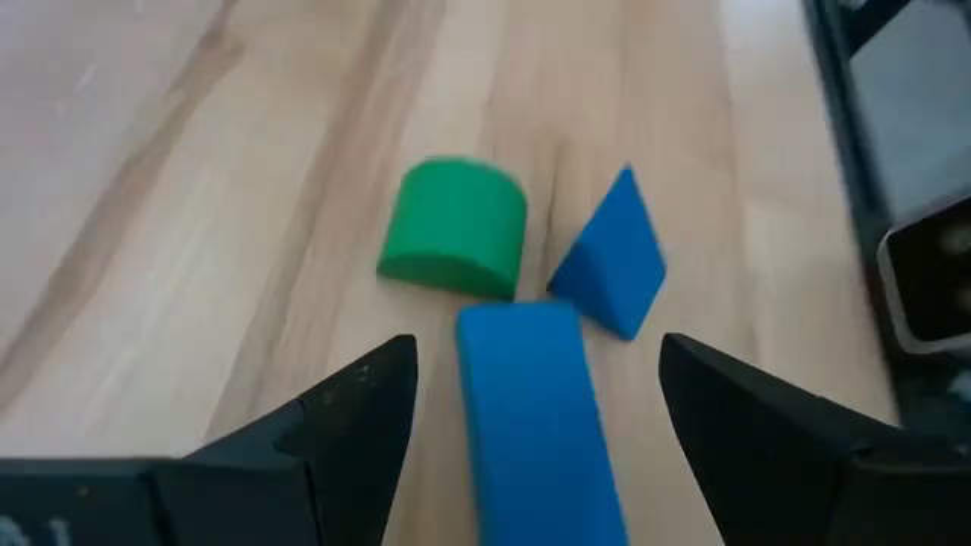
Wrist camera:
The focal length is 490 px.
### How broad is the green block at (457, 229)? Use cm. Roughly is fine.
3 centimetres

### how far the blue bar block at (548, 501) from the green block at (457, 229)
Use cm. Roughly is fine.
6 centimetres

